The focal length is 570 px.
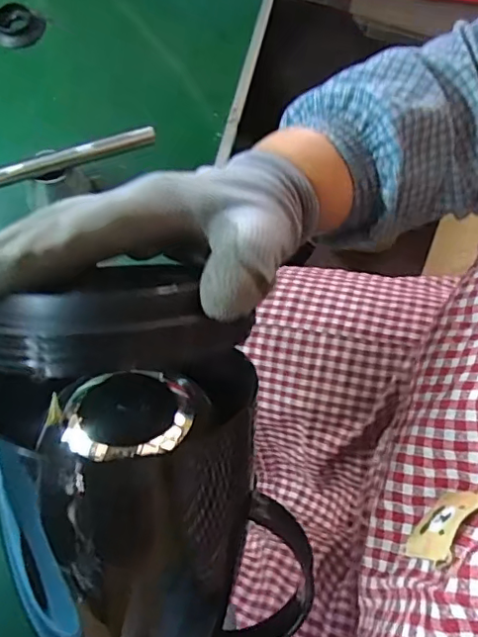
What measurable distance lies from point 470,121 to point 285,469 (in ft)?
1.205

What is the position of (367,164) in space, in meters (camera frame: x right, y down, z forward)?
(0.071, -0.085, 0.307)

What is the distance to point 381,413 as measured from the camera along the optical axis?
461 mm

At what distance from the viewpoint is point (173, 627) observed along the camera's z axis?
341 millimetres

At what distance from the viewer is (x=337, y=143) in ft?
0.986

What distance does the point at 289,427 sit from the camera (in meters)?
0.512

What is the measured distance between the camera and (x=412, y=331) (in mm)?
481

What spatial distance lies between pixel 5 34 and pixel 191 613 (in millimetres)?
616

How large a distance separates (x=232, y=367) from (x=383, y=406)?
20.3 cm

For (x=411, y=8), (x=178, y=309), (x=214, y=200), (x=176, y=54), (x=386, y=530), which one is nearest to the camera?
(x=178, y=309)

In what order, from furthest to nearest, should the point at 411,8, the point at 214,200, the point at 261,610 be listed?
the point at 411,8 → the point at 261,610 → the point at 214,200

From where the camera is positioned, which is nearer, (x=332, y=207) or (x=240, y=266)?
(x=240, y=266)

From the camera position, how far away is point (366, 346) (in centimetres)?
47.8

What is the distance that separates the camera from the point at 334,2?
0.834 m

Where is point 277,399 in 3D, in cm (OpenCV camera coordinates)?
(3.4, 7.0, 50.1)

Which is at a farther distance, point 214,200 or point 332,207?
point 332,207

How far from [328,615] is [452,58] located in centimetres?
39.9

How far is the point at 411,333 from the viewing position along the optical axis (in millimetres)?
479

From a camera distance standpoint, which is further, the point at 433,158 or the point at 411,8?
the point at 411,8

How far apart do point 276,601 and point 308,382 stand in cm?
17.0

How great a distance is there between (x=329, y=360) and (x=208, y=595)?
20.6 centimetres

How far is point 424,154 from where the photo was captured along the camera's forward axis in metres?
0.315

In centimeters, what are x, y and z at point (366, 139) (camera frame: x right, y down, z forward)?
(7.0, -9.8, 30.4)
